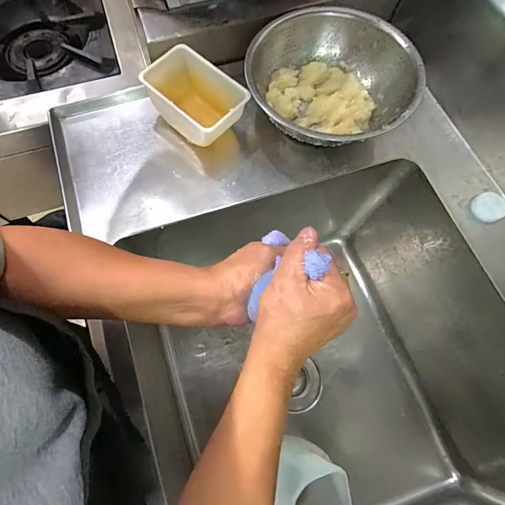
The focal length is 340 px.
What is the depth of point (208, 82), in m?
0.466
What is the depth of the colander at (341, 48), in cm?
50.4
